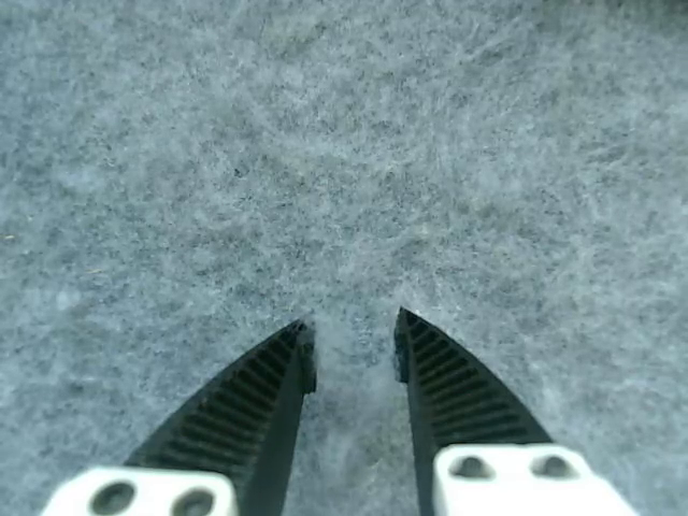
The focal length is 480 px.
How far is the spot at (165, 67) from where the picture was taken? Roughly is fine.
Approximately 139 mm.
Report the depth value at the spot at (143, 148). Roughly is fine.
Approximately 137 mm.
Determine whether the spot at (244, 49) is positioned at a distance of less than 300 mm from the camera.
Yep.
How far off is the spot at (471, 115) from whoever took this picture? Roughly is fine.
Approximately 133 mm.
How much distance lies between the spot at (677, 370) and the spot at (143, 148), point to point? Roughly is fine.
Approximately 153 mm.
